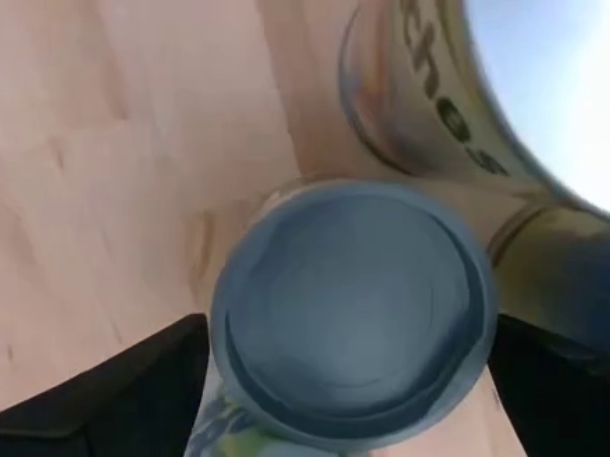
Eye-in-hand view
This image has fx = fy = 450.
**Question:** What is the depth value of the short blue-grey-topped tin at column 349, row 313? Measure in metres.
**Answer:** 0.104 m.

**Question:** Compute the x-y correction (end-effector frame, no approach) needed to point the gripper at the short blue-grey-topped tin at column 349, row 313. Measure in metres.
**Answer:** Left by 0.002 m; up by 0.007 m.

